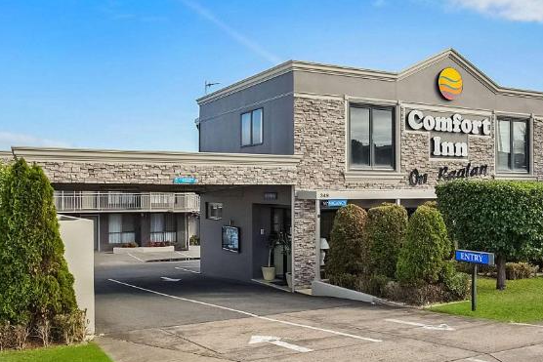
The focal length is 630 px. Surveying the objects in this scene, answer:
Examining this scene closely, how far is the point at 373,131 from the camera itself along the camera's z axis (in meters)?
23.7

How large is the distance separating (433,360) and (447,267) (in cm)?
753

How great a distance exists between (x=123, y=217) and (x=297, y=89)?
1305 inches

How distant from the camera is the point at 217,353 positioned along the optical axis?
37.5 ft

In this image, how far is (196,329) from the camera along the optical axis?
14.1 meters

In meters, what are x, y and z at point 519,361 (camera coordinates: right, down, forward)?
(4.09, 2.98, 10.21)

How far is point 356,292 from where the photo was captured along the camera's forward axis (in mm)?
18999

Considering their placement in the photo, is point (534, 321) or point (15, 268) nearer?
point (15, 268)

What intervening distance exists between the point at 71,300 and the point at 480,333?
325 inches

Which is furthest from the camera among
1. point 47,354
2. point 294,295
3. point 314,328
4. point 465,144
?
point 465,144

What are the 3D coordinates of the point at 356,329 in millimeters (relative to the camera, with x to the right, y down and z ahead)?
(1890, 3271, 13770)

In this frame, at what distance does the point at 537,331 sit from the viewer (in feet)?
42.2

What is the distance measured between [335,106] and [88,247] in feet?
39.1

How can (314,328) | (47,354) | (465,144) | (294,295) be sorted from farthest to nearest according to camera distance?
(465,144) → (294,295) → (314,328) → (47,354)

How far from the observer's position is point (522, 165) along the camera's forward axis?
2740 centimetres

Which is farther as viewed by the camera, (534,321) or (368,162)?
(368,162)

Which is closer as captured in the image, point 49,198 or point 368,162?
point 49,198

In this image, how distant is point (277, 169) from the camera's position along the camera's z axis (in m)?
21.6

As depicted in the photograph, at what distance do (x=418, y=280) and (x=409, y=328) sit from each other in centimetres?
381

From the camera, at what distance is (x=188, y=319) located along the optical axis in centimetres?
1559

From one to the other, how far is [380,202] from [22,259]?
1542 cm

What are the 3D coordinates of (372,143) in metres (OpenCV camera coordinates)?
(3.82, -1.40, 23.65)

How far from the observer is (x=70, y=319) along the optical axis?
1223 centimetres
